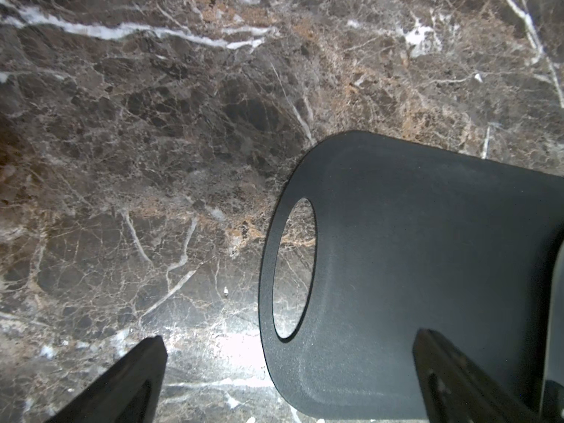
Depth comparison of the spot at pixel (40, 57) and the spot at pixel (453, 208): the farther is the spot at pixel (453, 208).
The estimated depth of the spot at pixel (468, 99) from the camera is 21.2 cm.
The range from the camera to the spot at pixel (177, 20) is 16.8 cm.
